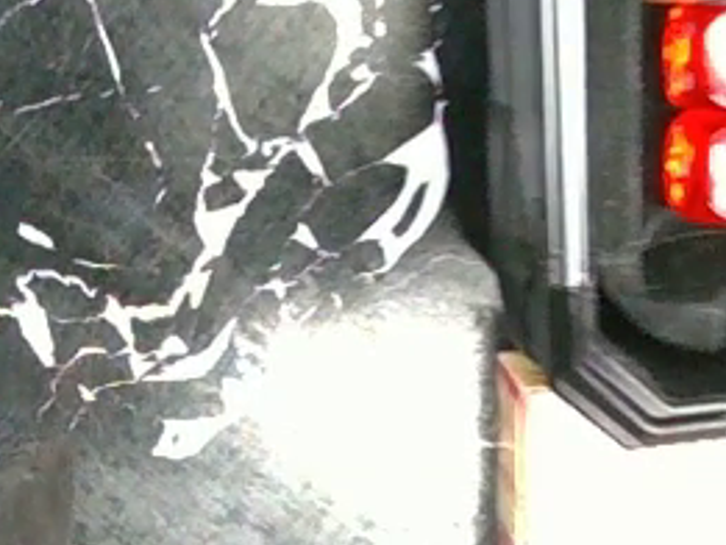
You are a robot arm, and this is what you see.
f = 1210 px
[INFO] farther of the spot at pixel [1, 310] and the spot at pixel [568, 365]: The spot at pixel [1, 310].
[INFO] farther of the spot at pixel [716, 412] and the spot at pixel [418, 6]: The spot at pixel [418, 6].
[INFO] real distance the spot at pixel [568, 365] to the spot at pixel [418, 6]: 7.0 centimetres.
[INFO] true distance the spot at pixel [115, 246] to the spot at pixel [1, 310]: 2.3 centimetres.
[INFO] the spot at pixel [457, 301] camera distance: 21.9 centimetres.
[INFO] the spot at pixel [115, 246] distance from lens: 21.1 centimetres.
[INFO] distance between the spot at pixel [674, 460] and the spot at pixel [457, 301]: 4.8 centimetres.
